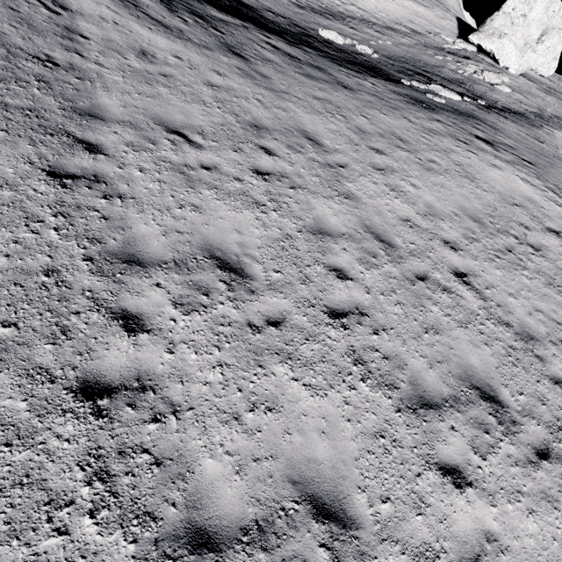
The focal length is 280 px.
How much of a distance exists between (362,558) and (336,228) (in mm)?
5978

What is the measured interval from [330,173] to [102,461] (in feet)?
26.3

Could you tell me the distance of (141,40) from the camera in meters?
9.07

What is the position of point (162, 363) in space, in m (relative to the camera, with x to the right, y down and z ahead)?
(-1.78, 1.23, 4.20)

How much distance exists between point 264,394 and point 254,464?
92cm

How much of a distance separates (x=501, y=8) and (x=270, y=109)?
39.3m

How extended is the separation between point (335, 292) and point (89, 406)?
14.8 feet

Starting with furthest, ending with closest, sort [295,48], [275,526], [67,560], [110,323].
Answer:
[295,48], [110,323], [275,526], [67,560]

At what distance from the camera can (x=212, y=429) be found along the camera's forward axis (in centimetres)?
396

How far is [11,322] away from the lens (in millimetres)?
3803

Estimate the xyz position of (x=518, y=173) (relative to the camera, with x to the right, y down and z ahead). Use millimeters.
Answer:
(10170, -4606, 12031)

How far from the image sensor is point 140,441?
363 cm

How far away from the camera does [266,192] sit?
270 inches

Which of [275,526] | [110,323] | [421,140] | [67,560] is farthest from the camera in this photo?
[421,140]

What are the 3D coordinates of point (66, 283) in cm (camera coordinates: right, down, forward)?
(-329, 3, 430)

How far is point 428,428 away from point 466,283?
4.20m

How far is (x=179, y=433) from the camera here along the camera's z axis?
3.82 metres

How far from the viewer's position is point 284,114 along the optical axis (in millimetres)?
9281

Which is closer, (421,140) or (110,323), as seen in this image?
(110,323)

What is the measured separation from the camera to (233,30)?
1291 centimetres

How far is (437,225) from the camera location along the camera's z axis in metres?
8.40

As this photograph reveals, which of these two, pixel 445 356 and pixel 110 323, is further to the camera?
pixel 445 356

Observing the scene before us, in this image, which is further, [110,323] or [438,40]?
[438,40]
